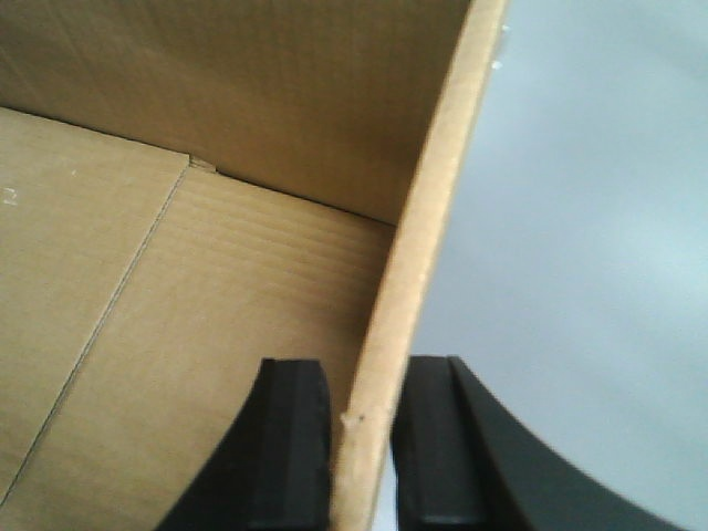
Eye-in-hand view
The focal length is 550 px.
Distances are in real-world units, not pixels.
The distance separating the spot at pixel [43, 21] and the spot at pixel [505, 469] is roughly 29.1 cm.
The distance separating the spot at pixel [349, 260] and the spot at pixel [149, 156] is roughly 13.5 cm.
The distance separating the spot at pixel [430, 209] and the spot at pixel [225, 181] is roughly 24.6 cm.
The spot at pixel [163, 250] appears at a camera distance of 31.2 cm.
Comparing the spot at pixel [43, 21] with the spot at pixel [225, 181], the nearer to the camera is the spot at pixel [43, 21].
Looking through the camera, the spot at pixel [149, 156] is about 33.1 cm away.
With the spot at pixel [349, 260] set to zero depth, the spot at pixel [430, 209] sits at -22.8 cm.
